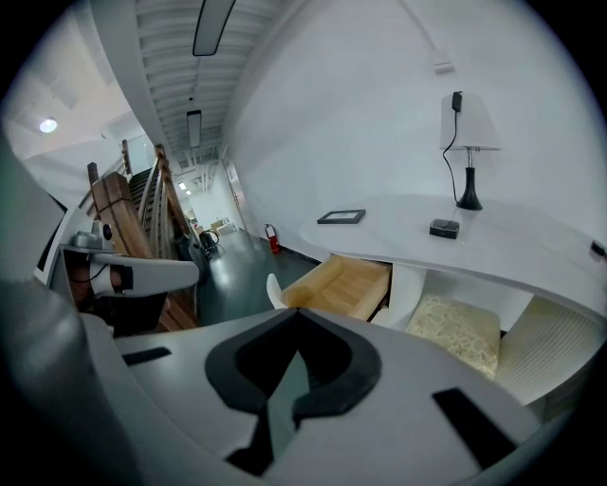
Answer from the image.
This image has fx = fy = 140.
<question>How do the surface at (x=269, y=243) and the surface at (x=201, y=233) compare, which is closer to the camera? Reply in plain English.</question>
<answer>The surface at (x=269, y=243) is in front.</answer>
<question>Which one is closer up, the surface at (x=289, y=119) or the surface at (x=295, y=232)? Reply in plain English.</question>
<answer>The surface at (x=289, y=119), it seems.</answer>
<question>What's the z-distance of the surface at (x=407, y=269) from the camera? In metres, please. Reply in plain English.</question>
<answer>Roughly 0.35 m.</answer>
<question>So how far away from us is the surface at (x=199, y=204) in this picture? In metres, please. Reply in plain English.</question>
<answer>4.13 m.</answer>
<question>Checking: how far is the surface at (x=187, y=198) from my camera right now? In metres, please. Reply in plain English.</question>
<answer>I'd say 3.91 m.</answer>
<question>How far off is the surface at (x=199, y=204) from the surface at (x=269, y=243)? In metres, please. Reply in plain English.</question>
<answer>The distance is about 3.77 m.</answer>
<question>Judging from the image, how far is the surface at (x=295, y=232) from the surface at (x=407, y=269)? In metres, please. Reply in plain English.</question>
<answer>Close to 1.38 m.</answer>
